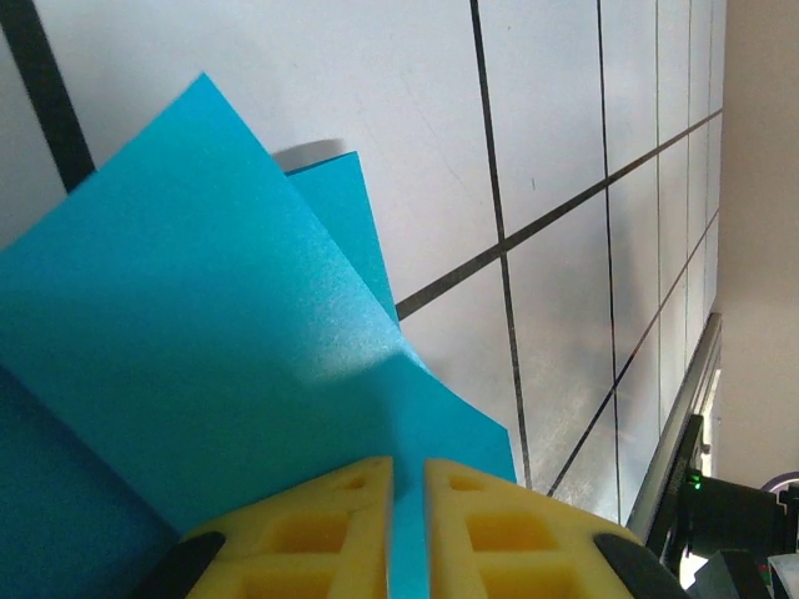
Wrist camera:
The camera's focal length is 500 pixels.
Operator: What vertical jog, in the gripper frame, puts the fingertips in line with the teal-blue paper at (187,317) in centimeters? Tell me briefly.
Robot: Should be 4.3 centimetres up.
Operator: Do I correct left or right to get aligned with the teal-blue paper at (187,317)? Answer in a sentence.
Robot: Pretty sure it's left.
